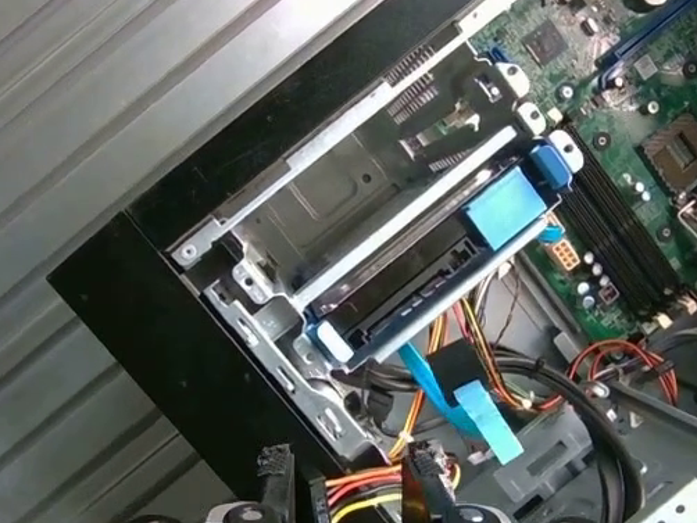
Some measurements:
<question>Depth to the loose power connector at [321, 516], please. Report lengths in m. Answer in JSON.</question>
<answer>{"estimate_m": 0.178}</answer>
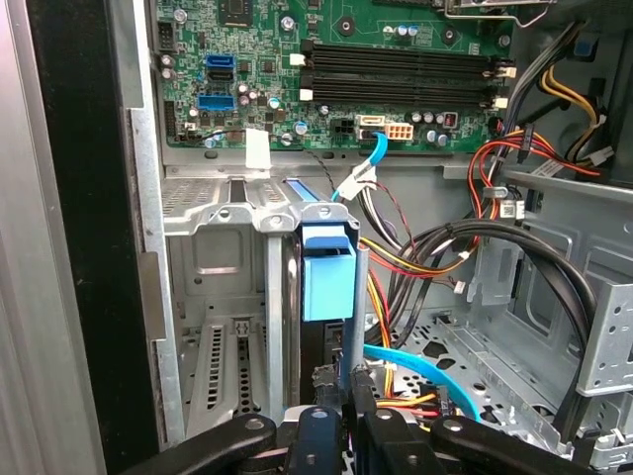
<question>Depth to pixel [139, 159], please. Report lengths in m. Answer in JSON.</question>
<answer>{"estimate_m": 0.119}</answer>
